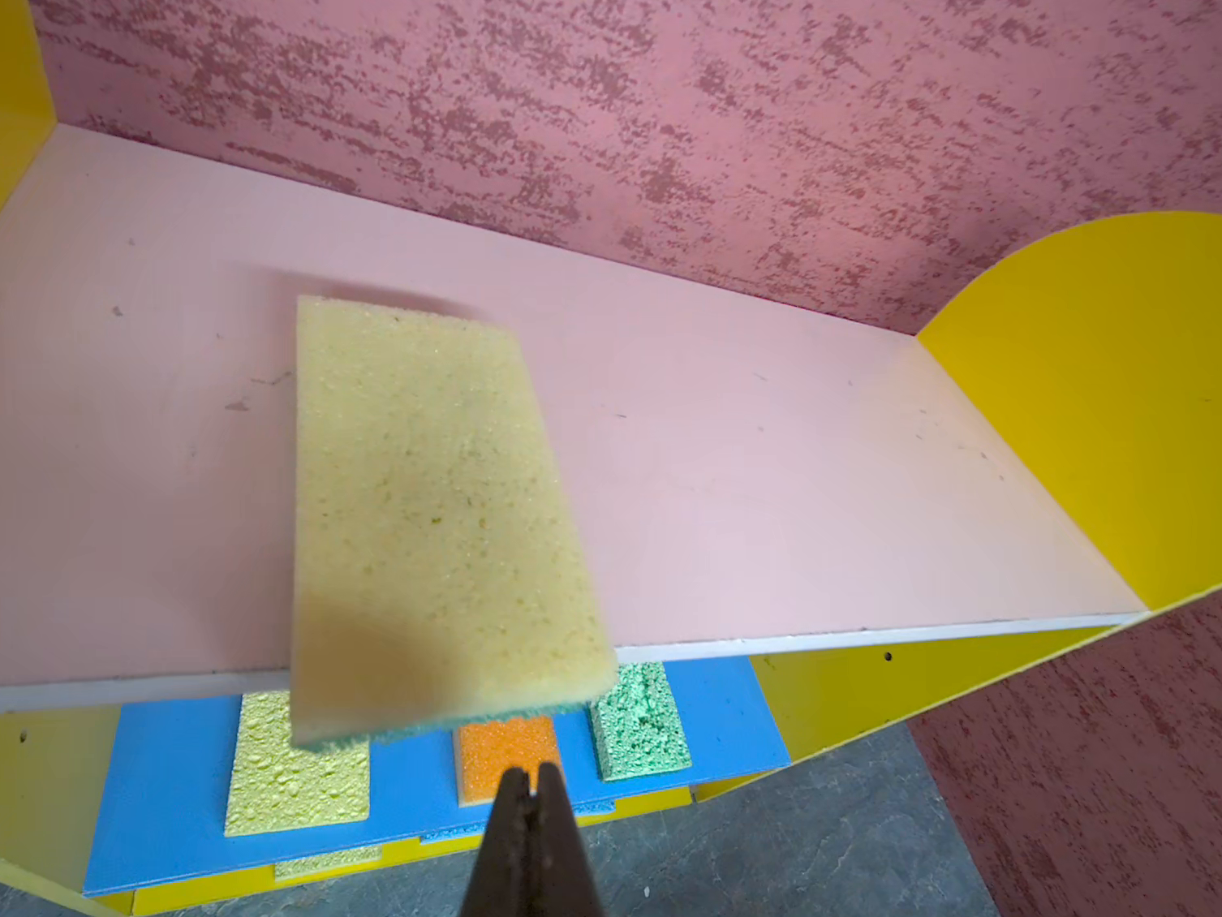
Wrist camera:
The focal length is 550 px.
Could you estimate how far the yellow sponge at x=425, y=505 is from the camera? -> 13.2 centimetres
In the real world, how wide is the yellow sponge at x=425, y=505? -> 6.8 centimetres
